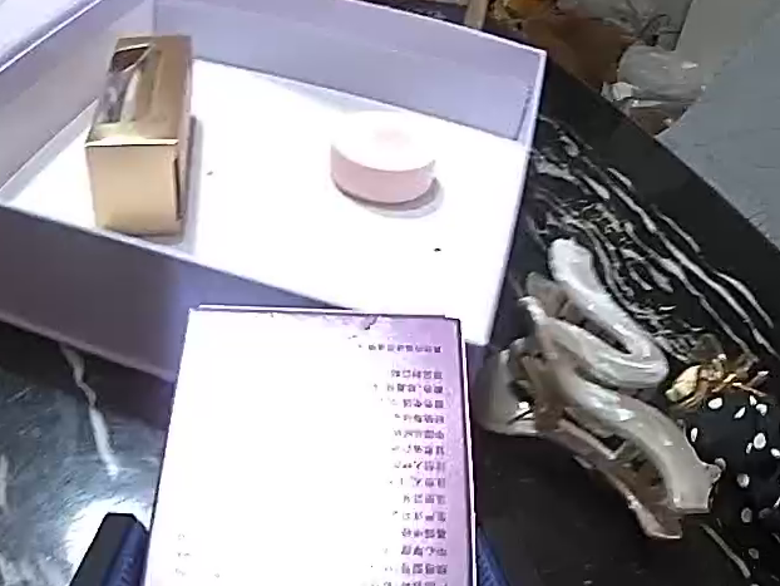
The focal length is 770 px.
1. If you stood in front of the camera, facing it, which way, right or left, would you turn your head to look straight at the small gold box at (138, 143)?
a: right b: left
a: right
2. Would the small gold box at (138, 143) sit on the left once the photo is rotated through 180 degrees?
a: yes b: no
b: no
